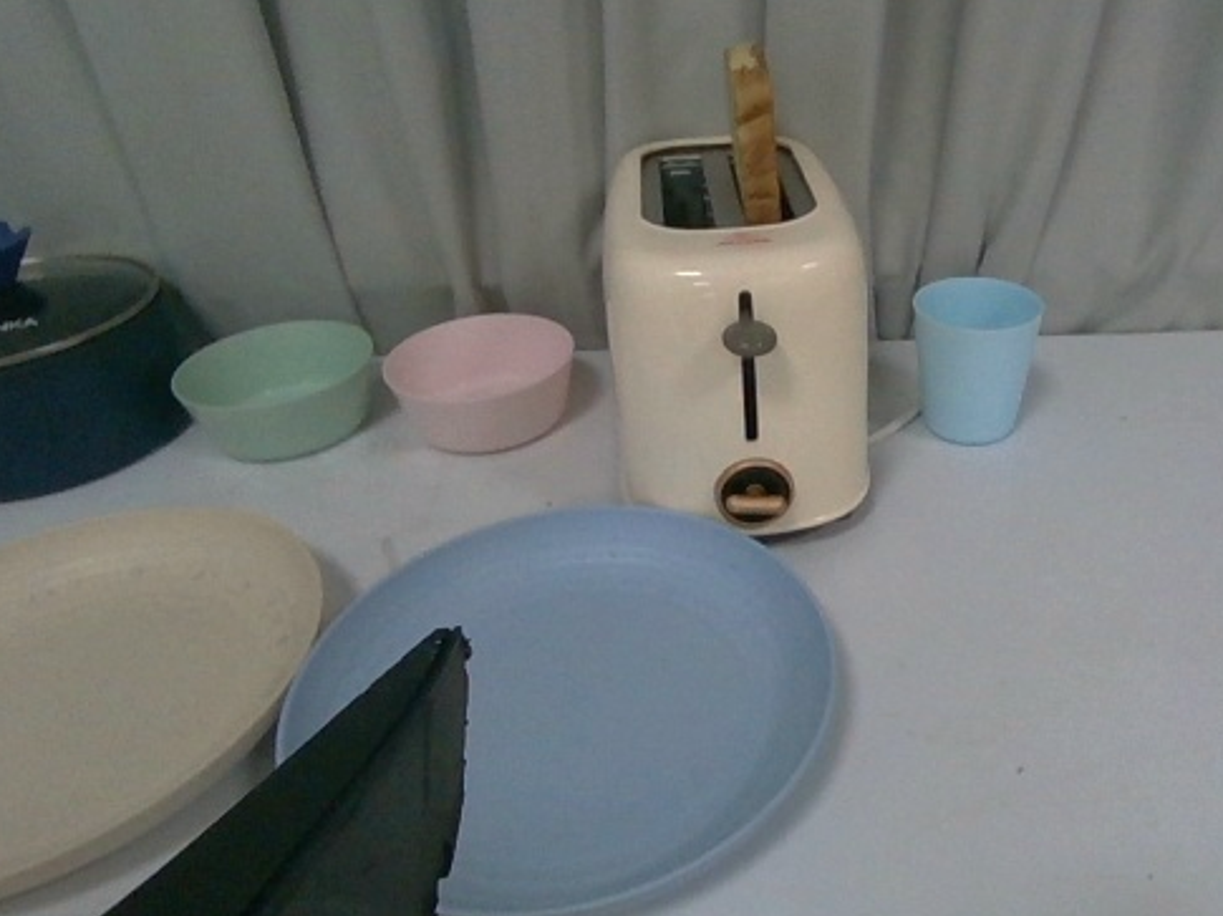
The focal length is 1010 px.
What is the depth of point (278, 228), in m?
0.66
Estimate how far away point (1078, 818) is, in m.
0.39
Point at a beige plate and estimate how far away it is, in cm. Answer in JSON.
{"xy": [129, 647], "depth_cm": 47.3}
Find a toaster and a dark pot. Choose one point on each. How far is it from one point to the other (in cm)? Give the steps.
Toaster: pixel (735, 314), depth ≈ 46.5 cm
Dark pot: pixel (61, 359), depth ≈ 57.0 cm
Gap across the image ≈ 38.8 cm
Depth gap = 57.0 − 46.5 = 10.5 cm
Distance = √(gap across the image² + depth gap²) = √(38.8² + 10.5²) = 40.2 cm
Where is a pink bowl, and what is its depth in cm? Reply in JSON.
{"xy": [477, 410], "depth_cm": 60.3}
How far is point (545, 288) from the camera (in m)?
0.68
